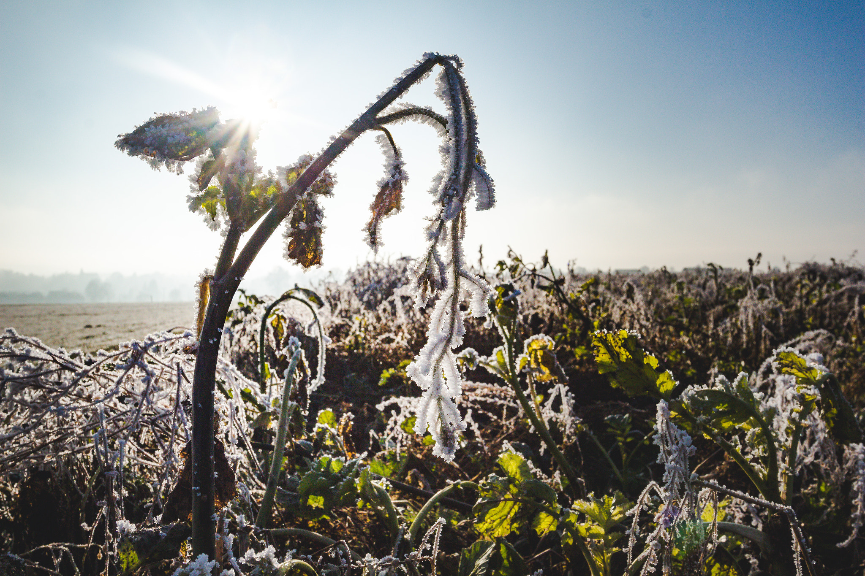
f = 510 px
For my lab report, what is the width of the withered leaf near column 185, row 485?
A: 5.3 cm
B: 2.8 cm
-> A
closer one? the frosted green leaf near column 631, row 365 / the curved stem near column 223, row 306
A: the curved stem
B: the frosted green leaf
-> A
